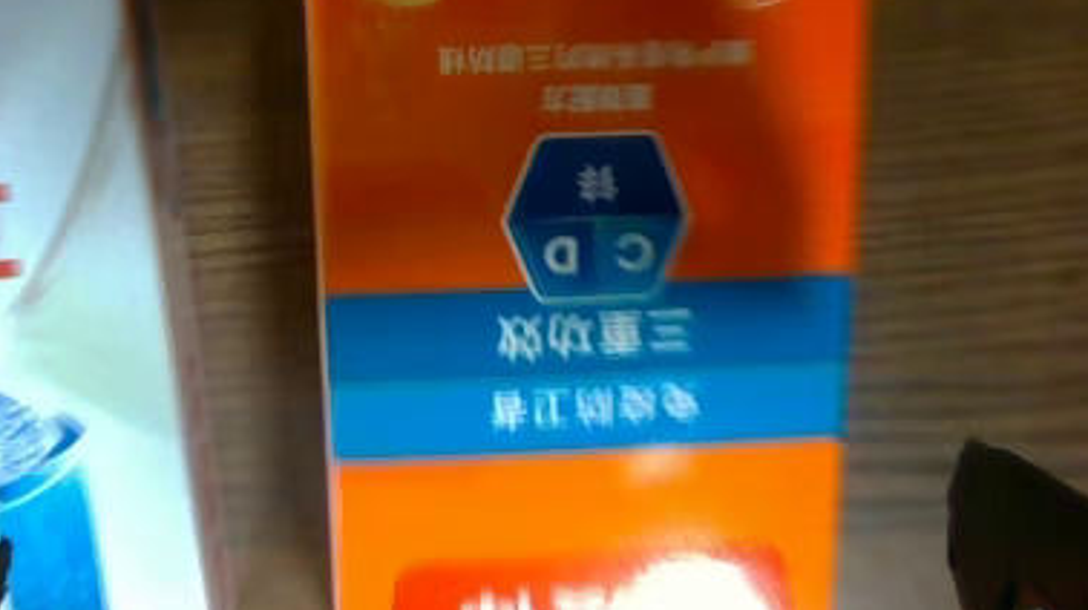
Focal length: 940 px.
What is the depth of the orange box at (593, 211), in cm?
11.7
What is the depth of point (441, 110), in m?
0.111
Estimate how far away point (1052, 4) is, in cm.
15.0
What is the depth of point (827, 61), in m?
0.113
